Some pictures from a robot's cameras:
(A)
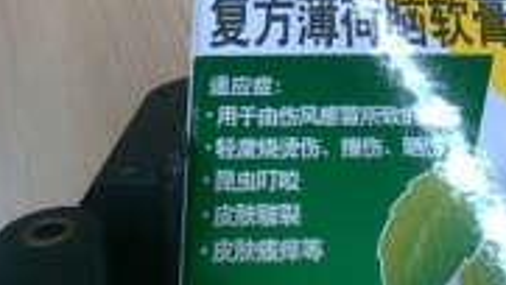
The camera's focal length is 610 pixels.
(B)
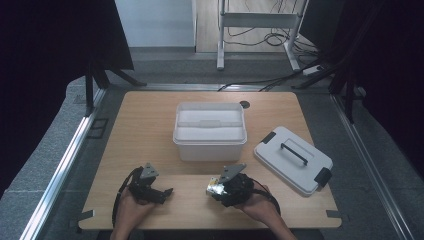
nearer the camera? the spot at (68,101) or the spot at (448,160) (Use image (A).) The spot at (448,160) is closer.
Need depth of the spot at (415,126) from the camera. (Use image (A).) 7.6 cm, roughly.
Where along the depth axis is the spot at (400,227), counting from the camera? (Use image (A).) It's 7.3 cm away.
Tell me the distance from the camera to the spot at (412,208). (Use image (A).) Roughly 7.4 cm.
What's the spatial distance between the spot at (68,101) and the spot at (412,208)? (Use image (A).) My estimate is 11.6 cm.
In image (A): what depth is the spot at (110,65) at Maybe 16.8 cm.
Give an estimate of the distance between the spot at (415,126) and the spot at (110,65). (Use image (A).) About 11.0 cm, straight-line.
